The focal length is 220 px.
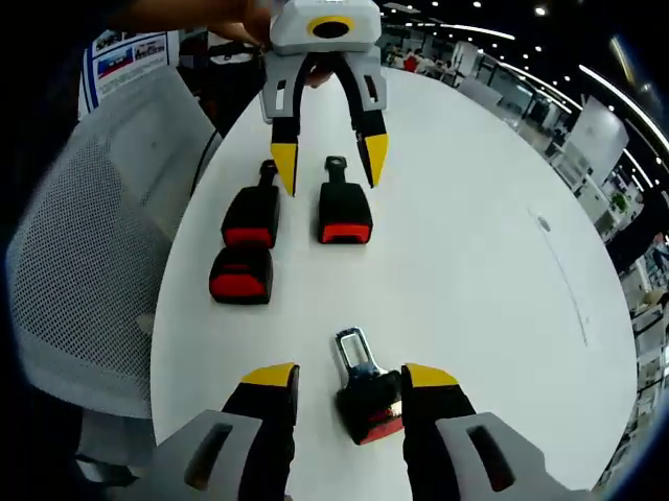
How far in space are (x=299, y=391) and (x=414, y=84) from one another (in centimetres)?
125.5

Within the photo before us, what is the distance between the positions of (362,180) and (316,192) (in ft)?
0.22

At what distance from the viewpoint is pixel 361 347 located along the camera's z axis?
0.560 feet

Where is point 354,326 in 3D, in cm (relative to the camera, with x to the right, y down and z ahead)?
(1.2, 5.7, 18.0)

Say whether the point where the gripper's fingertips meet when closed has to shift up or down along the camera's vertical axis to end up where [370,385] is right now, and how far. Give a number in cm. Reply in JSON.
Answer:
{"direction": "down", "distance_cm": 2.7}

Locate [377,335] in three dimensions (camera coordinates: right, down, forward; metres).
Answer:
(0.031, 0.065, 0.178)

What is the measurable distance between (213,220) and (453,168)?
1.278 ft

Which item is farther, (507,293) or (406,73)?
(406,73)

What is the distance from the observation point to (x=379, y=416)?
0.12 m

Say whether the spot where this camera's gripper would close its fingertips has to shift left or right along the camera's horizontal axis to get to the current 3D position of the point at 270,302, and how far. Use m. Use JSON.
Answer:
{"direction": "left", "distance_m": 0.065}

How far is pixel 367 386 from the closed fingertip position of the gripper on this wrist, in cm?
3.2

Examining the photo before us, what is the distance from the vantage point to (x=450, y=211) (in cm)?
27.4

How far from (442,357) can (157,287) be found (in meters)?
0.31

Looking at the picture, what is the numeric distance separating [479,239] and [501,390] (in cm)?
19.1

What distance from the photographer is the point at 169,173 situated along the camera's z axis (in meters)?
0.23

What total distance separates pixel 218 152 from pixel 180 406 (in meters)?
0.36

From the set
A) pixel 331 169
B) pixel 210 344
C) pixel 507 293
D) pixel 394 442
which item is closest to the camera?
pixel 394 442

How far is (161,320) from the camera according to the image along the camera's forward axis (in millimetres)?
156

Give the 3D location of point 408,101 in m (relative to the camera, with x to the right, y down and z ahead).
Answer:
(0.217, -0.505, 0.559)

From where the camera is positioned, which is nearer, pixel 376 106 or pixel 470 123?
pixel 376 106

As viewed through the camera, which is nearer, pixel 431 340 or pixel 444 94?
pixel 431 340

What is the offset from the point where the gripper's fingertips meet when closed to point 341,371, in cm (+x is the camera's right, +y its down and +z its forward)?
(-0.4, 2.7, 3.4)

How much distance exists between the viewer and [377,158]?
6.76 inches

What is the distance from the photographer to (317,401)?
14.4 centimetres

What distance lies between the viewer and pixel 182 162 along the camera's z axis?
253mm

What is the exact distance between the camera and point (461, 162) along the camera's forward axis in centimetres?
36.4

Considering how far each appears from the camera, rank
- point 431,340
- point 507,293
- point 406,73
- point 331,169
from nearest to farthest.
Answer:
point 431,340 < point 507,293 < point 331,169 < point 406,73
